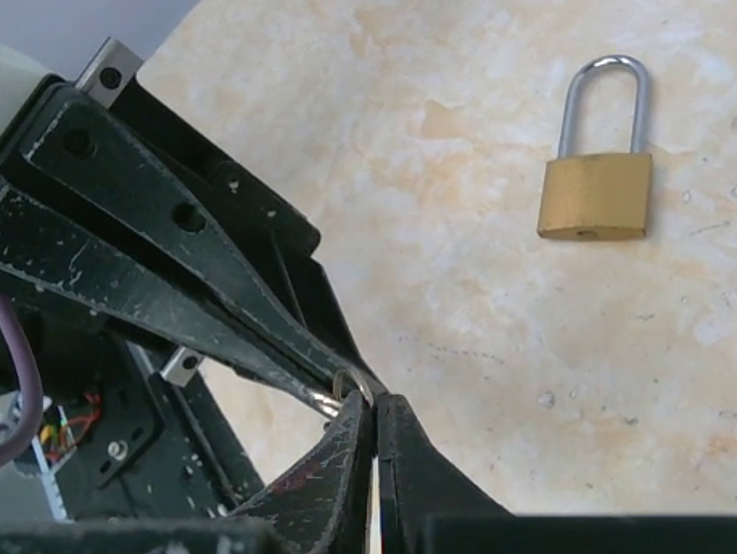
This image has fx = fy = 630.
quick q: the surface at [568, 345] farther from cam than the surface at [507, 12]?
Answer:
No.
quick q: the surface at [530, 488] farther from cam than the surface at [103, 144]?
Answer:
Yes.
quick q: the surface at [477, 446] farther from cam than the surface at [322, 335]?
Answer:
Yes.
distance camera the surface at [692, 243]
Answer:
0.315 metres.
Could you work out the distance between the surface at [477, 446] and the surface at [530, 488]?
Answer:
0.036 metres.
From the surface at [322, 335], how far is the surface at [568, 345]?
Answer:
0.179 metres.
